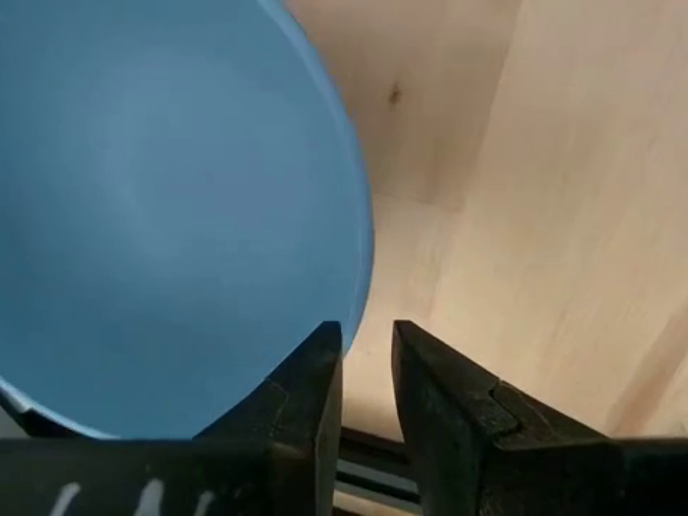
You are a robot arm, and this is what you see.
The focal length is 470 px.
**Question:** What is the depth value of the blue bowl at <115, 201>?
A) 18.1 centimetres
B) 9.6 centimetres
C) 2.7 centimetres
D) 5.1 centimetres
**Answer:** A

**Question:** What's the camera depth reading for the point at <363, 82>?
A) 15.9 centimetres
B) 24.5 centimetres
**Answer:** A

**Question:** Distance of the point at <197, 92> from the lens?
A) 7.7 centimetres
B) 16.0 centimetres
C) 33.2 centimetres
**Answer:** B

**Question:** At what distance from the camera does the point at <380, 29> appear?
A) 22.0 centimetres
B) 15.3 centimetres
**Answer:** B

